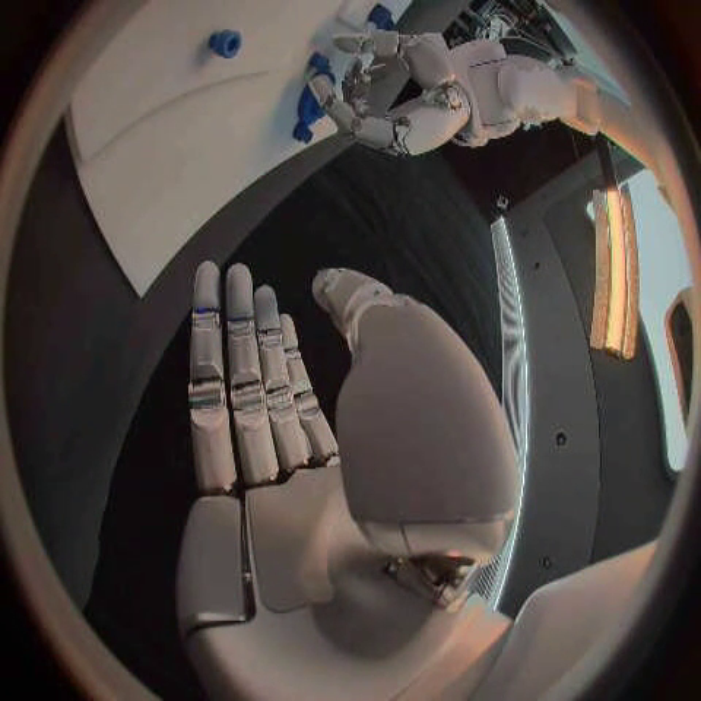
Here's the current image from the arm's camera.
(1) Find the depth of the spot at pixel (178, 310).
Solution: 19.8 centimetres.
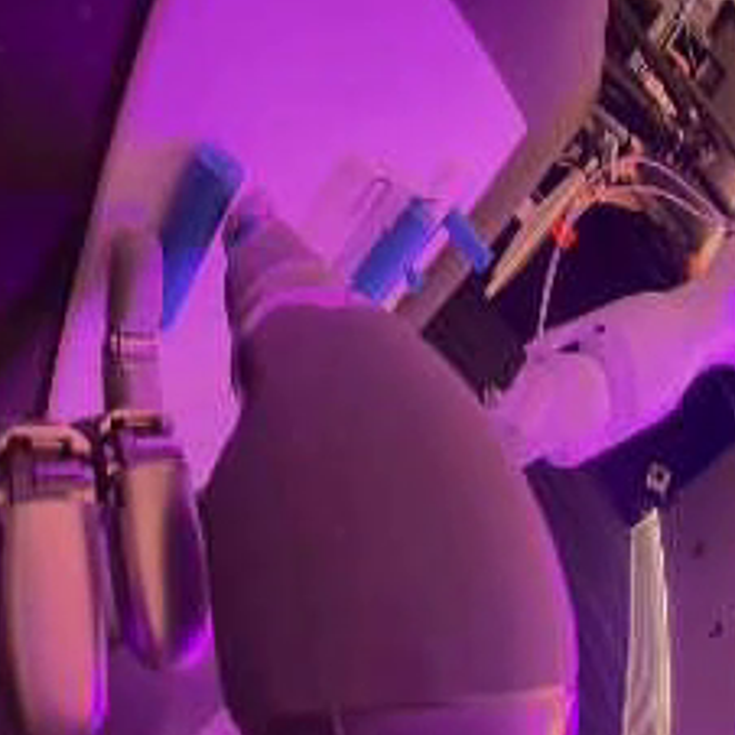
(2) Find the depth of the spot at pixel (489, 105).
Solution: 27.5 centimetres.
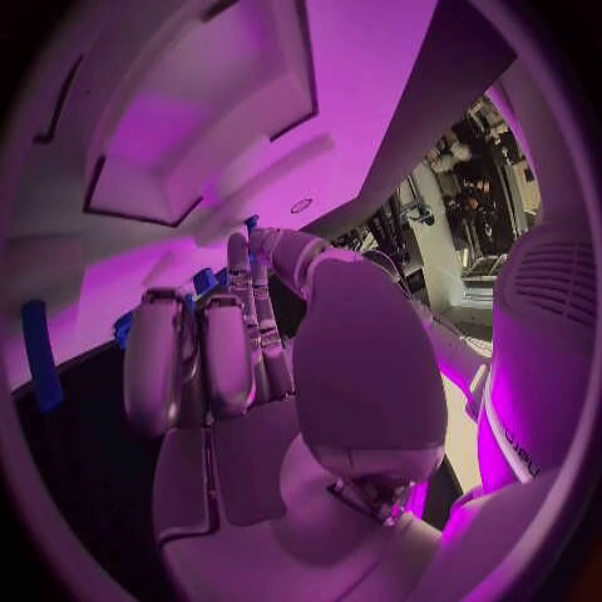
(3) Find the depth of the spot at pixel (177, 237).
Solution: 9.3 centimetres.
